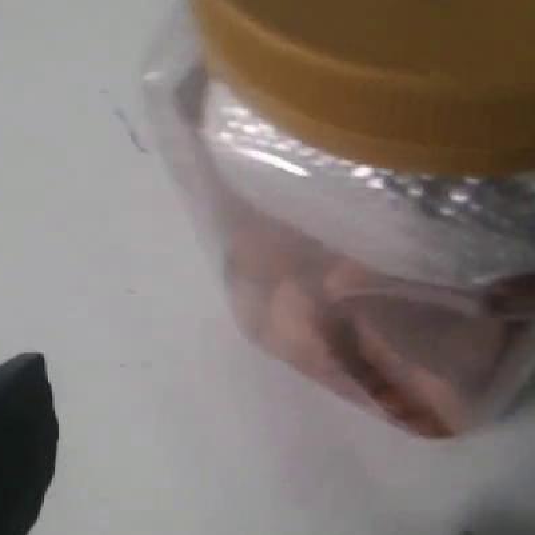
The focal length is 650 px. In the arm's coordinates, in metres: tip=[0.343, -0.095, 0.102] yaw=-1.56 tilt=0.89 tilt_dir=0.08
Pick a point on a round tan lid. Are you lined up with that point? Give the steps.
Round tan lid: at (436, 54)
Where the gripper would land if lowered straight down: (327, 482)
Error right in the picture: about 0.019 m
Error up in the picture: about 0.021 m
Picture right, in the arm's axes = (cos(yaw), sin(yaw)) = (cos(-1.56), sin(-1.56)) = (0.011, -1.000)
Picture up, in the arm's axes = (-sin(yaw), cos(yaw)) = (1.000, 0.011)
Move = error right * picture right + error up * picture up = 0.019 * (0.011, -1.000) + 0.021 * (1.000, 0.011) = (0.021, -0.019) m
New position = tip + move = (0.343, -0.095) + (0.021, -0.019) = (0.364, -0.114) m
Length of the move = sqrt(0.021^2 + (-0.019)^2) = 0.028 m
Lined up (within 0.02 m)? 0.028 >= 0.02, so no
